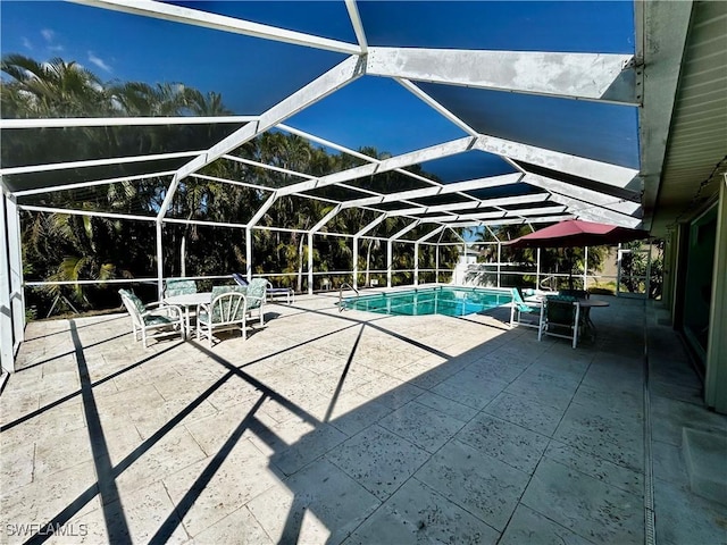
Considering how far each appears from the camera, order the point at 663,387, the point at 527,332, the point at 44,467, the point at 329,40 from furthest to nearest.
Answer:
1. the point at 527,332
2. the point at 663,387
3. the point at 329,40
4. the point at 44,467

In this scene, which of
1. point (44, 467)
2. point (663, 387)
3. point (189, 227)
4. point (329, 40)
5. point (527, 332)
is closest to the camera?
point (44, 467)

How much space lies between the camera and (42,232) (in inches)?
302

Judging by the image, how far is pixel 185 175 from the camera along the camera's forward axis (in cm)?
670

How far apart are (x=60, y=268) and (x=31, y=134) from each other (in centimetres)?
593

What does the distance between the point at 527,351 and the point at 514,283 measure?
486 inches

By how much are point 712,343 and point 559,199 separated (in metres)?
5.94

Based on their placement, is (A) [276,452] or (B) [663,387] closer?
(A) [276,452]

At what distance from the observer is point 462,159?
623 cm

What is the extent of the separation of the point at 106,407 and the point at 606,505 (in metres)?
4.22

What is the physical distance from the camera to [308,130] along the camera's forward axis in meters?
5.04

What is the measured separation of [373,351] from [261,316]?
8.53 feet

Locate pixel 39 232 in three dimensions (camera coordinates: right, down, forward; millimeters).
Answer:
(-8263, -1027, 7609)

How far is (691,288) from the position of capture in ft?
20.2

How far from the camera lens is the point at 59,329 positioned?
6.10 m

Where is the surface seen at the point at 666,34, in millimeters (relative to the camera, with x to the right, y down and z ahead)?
(1407, -1106, 1388)

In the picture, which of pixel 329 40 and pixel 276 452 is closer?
pixel 276 452

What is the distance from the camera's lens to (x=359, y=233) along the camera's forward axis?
1324 cm

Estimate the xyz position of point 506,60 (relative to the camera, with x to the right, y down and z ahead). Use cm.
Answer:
(118, -175, 246)

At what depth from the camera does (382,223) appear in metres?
14.7

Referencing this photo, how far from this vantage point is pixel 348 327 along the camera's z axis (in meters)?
6.41

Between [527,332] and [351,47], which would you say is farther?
[527,332]

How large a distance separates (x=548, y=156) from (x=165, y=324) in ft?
22.3
